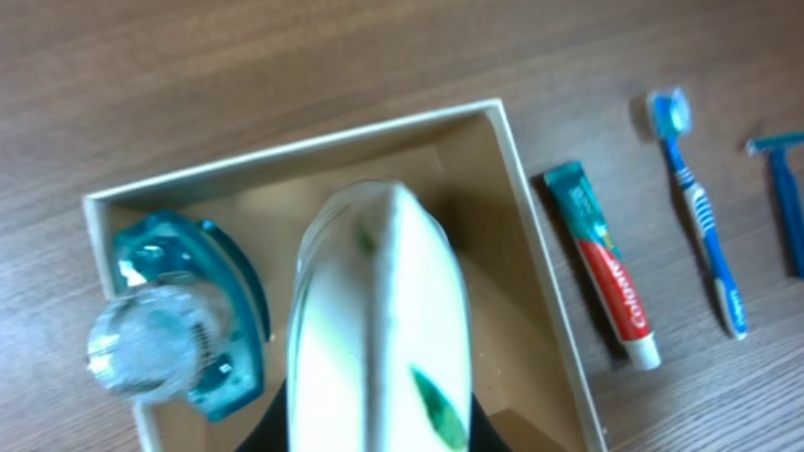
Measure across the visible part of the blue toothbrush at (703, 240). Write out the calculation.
Actual size ~ 17.9 cm
Edges: (664, 92), (728, 330)
Size in pixels = sqrt((728 - 664)**2 + (330 - 92)**2) = 246 px
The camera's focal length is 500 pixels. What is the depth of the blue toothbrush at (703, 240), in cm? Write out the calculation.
Distance = focal length * actual size / size in pixels = 500 * 17.9 / 246 = 36.4 cm
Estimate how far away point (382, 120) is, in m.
0.326
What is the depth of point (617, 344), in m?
0.339
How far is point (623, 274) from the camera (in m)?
0.323
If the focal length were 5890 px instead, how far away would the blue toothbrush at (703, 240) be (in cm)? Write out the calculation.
Distance = focal length * actual size / size in pixels = 5890 * 17.9 / 246 = 428.6 cm
